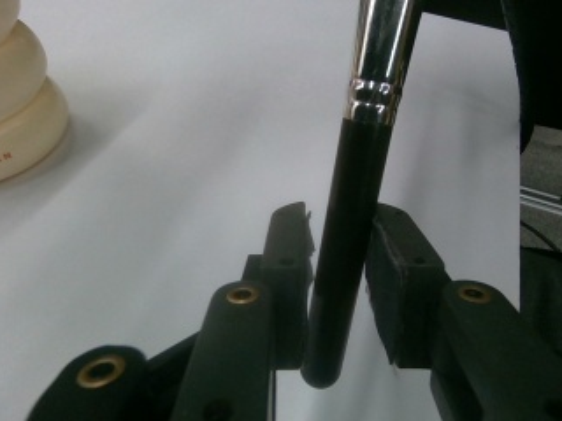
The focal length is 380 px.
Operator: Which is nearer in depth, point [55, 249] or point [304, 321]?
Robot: point [304, 321]
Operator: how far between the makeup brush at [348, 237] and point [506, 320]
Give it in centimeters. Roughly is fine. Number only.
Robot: 4
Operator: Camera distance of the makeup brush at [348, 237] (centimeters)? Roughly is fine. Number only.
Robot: 9
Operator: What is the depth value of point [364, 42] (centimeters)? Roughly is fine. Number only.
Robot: 8
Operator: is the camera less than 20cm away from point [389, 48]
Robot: Yes.
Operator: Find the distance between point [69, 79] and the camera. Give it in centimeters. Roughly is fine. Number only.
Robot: 30
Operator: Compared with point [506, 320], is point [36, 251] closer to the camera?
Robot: No.
